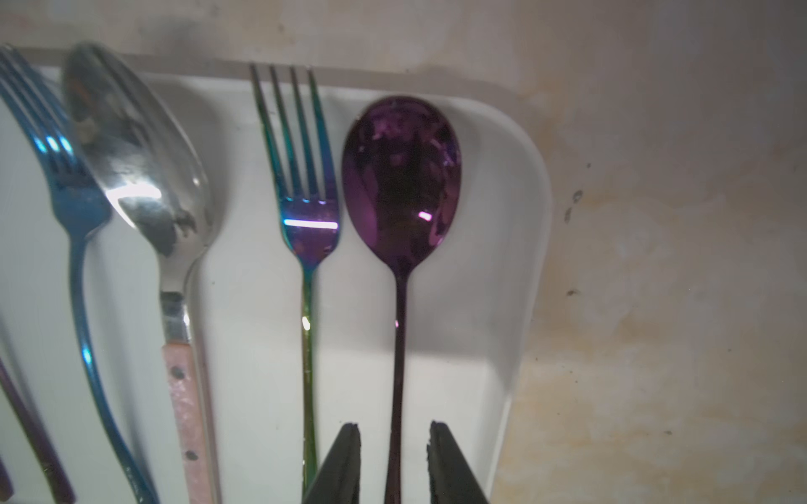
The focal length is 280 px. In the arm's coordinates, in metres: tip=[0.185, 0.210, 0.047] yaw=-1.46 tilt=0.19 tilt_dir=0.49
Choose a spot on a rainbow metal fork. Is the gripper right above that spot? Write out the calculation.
Rainbow metal fork: pixel (309, 212)
Going straight down, the gripper lands at: (405, 365)
Offset right in the image ~ -0.034 m
Offset up in the image ~ 0.061 m
Image right, in the arm's axes = (cos(yaw), sin(yaw)) = (cos(-1.46), sin(-1.46)) = (0.111, -0.994)
Image up, in the arm's axes = (-sin(yaw), cos(yaw)) = (0.994, 0.111)
Move = offset right * image right + offset up * image up = -0.034 * (0.111, -0.994) + 0.061 * (0.994, 0.111) = (0.057, 0.041) m
Target = tip + move = (0.185, 0.210) + (0.057, 0.041) = (0.242, 0.251) m
Distance to move = sqrt(0.057**2 + 0.041**2) = 0.070 m
Lined up (within 0.02 m)? 0.070 >= 0.02, so no
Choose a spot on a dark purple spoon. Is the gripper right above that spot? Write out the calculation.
Dark purple spoon: pixel (402, 166)
Going straight down, the gripper lands at: (405, 365)
Offset right in the image ~ -0.002 m
Offset up in the image ~ 0.076 m
Image right, in the arm's axes = (cos(yaw), sin(yaw)) = (cos(-1.46), sin(-1.46)) = (0.111, -0.994)
Image up, in the arm's axes = (-sin(yaw), cos(yaw)) = (0.994, 0.111)
Move = offset right * image right + offset up * image up = -0.002 * (0.111, -0.994) + 0.076 * (0.994, 0.111) = (0.075, 0.010) m
Target = tip + move = (0.185, 0.210) + (0.075, 0.010) = (0.260, 0.220) m
Distance to move = sqrt(0.075**2 + 0.010**2) = 0.076 m
Lined up (within 0.02 m)? 0.076 >= 0.02, so no
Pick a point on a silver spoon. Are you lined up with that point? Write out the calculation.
Silver spoon: pixel (147, 170)
Going straight down, the gripper lands at: (405, 365)
Offset right in the image ~ -0.079 m
Offset up in the image ~ 0.074 m
Image right, in the arm's axes = (cos(yaw), sin(yaw)) = (cos(-1.46), sin(-1.46)) = (0.111, -0.994)
Image up, in the arm's axes = (-sin(yaw), cos(yaw)) = (0.994, 0.111)
Move = offset right * image right + offset up * image up = -0.079 * (0.111, -0.994) + 0.074 * (0.994, 0.111) = (0.065, 0.087) m
Target = tip + move = (0.185, 0.210) + (0.065, 0.087) = (0.250, 0.297) m
Distance to move = sqrt(0.065**2 + 0.087**2) = 0.109 m
Lined up (within 0.02 m)? 0.109 >= 0.02, so no
